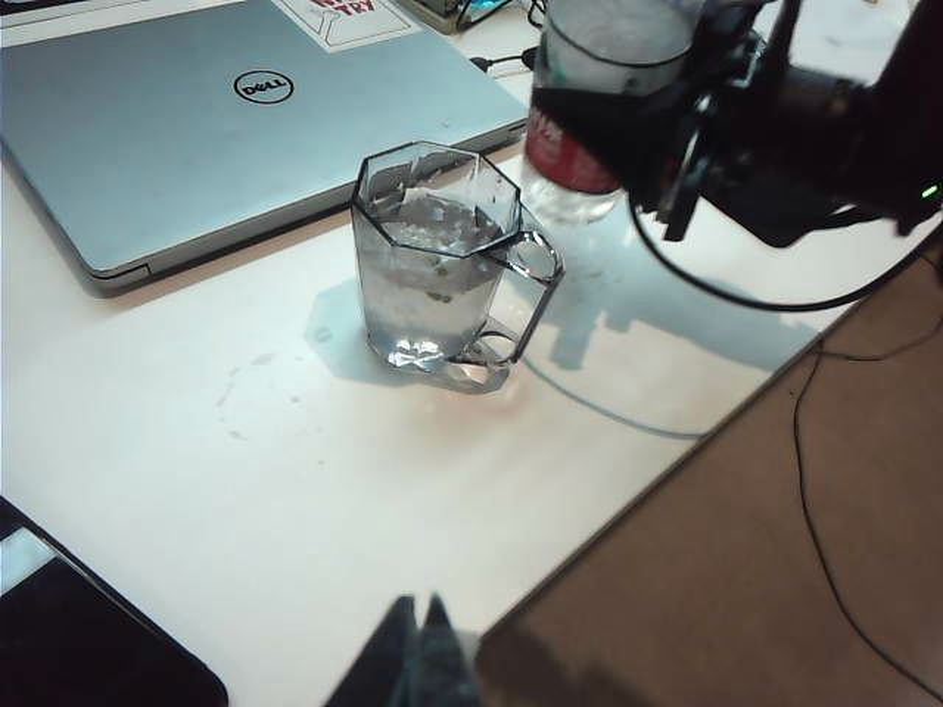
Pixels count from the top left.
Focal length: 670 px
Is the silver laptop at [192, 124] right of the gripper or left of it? Left.
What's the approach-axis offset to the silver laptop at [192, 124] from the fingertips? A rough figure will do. 39 cm.
